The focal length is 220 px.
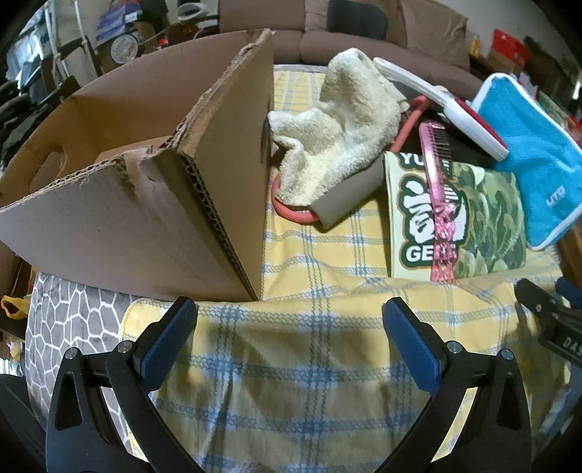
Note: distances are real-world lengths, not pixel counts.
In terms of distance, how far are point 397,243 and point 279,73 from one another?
1.471 ft

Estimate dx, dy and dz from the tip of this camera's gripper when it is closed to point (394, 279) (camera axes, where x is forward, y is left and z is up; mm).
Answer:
(31, -83, 0)

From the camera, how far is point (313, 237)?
0.614ft

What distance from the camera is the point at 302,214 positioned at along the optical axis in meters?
0.19

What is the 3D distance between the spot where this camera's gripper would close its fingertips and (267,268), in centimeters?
4.6

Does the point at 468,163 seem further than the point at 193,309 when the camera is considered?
Yes

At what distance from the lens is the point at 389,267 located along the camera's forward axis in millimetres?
175

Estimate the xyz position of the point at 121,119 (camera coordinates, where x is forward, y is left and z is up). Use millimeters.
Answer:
(205, 221, 152)

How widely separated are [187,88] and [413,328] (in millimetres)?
296

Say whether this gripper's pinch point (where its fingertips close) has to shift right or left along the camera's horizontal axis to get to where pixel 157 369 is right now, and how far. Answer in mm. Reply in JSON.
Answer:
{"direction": "left", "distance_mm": 48}

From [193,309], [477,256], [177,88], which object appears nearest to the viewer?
[193,309]

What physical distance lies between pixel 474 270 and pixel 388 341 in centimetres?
14.5

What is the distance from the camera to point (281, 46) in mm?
727

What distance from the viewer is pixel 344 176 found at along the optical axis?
0.18 meters

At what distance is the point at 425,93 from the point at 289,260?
0.23 metres

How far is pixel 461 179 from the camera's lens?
175 mm

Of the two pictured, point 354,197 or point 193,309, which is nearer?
point 193,309

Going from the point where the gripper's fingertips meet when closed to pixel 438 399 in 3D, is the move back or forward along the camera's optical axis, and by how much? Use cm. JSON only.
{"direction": "back", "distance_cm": 9.1}

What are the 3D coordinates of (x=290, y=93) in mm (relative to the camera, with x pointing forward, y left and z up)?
(344, -2, 252)

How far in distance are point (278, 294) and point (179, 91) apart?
0.25m

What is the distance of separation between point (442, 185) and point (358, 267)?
11.8 cm

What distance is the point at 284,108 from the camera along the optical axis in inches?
12.26

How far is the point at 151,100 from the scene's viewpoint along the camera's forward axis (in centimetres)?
19.9

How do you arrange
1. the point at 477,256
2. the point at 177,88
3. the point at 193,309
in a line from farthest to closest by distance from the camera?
the point at 177,88
the point at 477,256
the point at 193,309

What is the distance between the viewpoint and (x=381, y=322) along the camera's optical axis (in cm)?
10.3

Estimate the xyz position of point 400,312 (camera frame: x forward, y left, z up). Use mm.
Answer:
(87, -49, -34)
